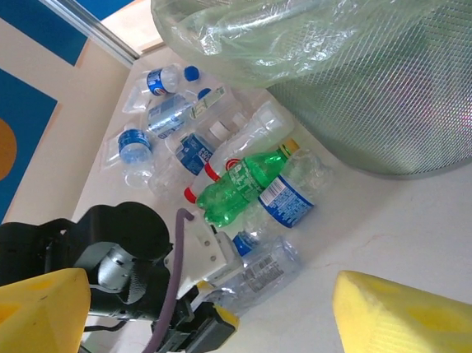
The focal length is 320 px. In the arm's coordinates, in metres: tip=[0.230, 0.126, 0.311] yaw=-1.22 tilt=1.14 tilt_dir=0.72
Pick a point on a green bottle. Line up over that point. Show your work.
Green bottle: at (241, 188)
Going straight down, the gripper lands at: (410, 340)
Gap right in the image ≈ -0.139 m
Gap up in the image ≈ 0.181 m
Image right, in the arm's axes = (cos(yaw), sin(yaw)) = (cos(-1.22), sin(-1.22)) = (0.344, -0.939)
Image up, in the arm's axes = (-sin(yaw), cos(yaw)) = (0.939, 0.344)
Move = gap right * image right + gap up * image up = -0.139 * (0.344, -0.939) + 0.181 * (0.939, 0.344) = (0.122, 0.193) m
Goal = tip + move = (0.230, 0.126) + (0.122, 0.193) = (0.352, 0.319) m
Distance to move = sqrt(0.122^2 + 0.193^2) = 0.228 m
Lined up before the move (within 0.02 m)? 0.228 >= 0.02, so no
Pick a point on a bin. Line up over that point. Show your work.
Bin: at (373, 79)
Going straight down, the gripper lands at: (410, 340)
Gap right in the image ≈ 0.052 m (as if seen from straight overhead; perspective puts the point's pixel left of the landing spot)
Gap up in the image ≈ 0.141 m
Image right, in the arm's axes = (cos(yaw), sin(yaw)) = (cos(-1.22), sin(-1.22)) = (0.344, -0.939)
Image up, in the arm's axes = (-sin(yaw), cos(yaw)) = (0.939, 0.344)
Move = gap right * image right + gap up * image up = 0.052 * (0.344, -0.939) + 0.141 * (0.939, 0.344) = (0.150, 0.000) m
Goal = tip + move = (0.230, 0.126) + (0.150, 0.000) = (0.380, 0.126) m
Distance to move = sqrt(0.150^2 + 0.000^2) = 0.150 m
Lined up before the move (within 0.02 m)? 0.150 >= 0.02, so no
